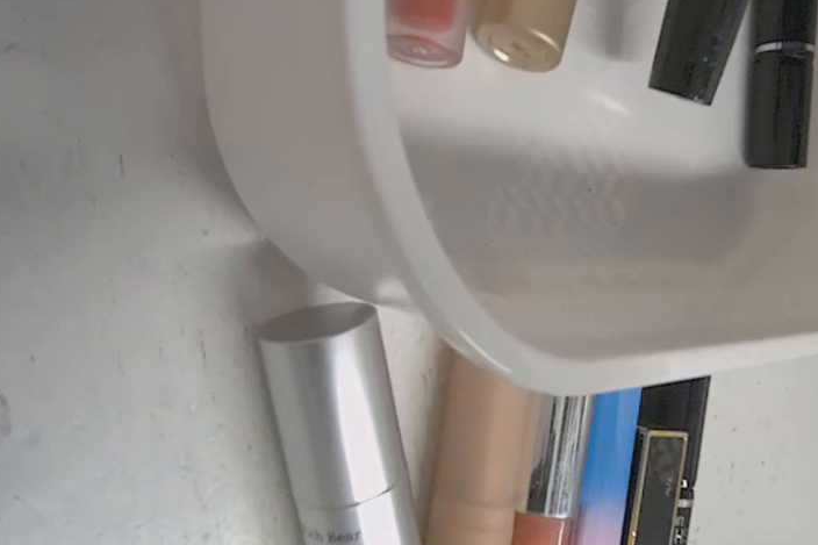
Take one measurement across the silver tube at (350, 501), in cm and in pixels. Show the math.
Real size ≈ 2.3 cm
Opposite edges: (296, 512), (409, 490)
Apparent size = √((409 − 296)² + (512 − 490)²) = 115 px
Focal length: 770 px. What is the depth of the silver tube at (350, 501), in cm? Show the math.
Depth = focal length × real size ÷ apparent size = 770 × 2.3 ÷ 115 = 15.4 cm
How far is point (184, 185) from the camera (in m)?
0.15
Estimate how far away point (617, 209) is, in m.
0.24
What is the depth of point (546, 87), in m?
0.22
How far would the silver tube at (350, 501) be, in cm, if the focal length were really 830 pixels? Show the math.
Depth = focal length × real size ÷ apparent size = 830 × 2.3 ÷ 115 = 16.6 cm
